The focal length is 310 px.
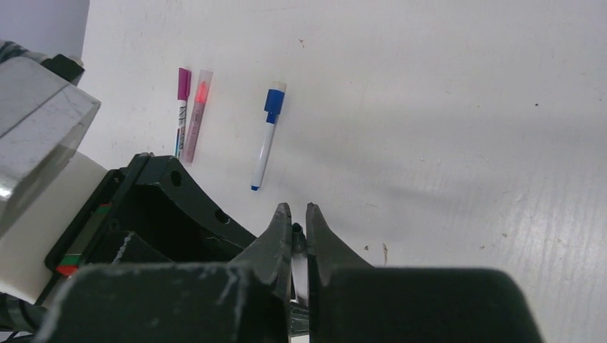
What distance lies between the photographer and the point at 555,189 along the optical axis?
0.198 m

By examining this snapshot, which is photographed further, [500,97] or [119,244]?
[500,97]

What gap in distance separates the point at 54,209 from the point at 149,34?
1.360 feet

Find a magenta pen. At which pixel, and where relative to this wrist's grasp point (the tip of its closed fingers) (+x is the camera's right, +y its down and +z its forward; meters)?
[182, 107], offset (-0.152, -0.102, 0.239)

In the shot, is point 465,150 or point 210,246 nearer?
point 210,246

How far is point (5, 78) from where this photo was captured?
0.083 m

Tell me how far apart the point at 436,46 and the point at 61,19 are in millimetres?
711

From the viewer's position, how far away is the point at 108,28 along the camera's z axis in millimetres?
510

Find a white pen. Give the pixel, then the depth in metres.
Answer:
(263,153), 0.322 metres

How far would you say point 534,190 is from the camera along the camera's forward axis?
20.4 cm

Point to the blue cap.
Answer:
(274, 100)

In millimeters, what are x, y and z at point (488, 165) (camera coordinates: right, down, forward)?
(131, -6, 218)

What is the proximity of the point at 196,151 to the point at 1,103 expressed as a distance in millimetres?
305

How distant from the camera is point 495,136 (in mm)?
217

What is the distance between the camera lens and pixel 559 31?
0.201 m

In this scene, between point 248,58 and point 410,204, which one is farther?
point 248,58

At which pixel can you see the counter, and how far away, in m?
(466, 107), 0.227 m

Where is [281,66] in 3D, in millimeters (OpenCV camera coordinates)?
(-23, -111, 318)

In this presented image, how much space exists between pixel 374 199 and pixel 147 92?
0.365m

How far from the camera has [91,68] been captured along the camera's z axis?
0.535 m

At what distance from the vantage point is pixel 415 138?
245 mm
